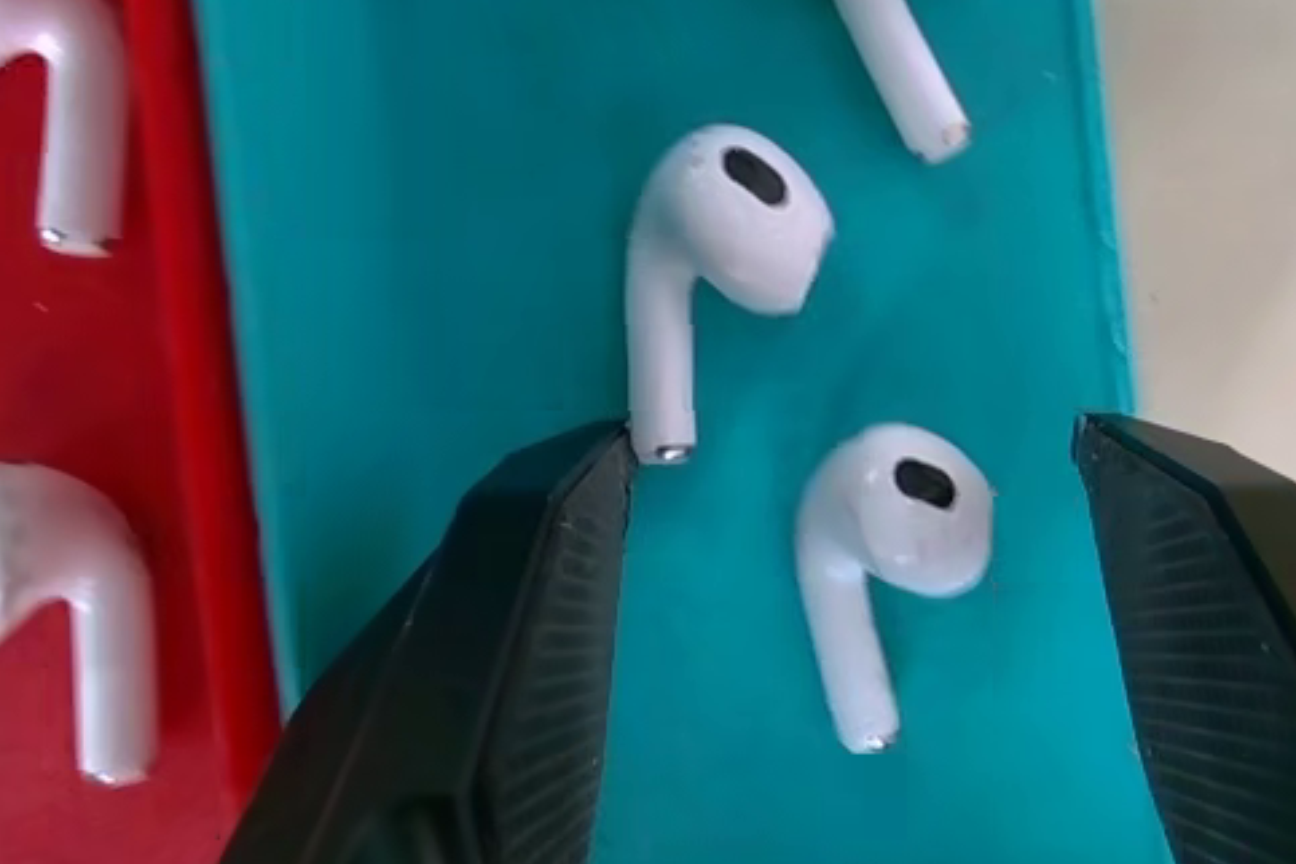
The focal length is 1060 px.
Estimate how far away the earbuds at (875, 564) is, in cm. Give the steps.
Actual span ≈ 2.7 cm
Endpoints: (818, 670), (943, 441)
Span in the image = √((943 - 818)² + (670 - 441)²) = 261 px
Distance = focal length · actual span / span in the image = 1060 · 2.7 / 261 = 11.0 cm
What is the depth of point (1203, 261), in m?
0.12
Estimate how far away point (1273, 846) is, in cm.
6.6
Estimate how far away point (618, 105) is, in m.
0.11
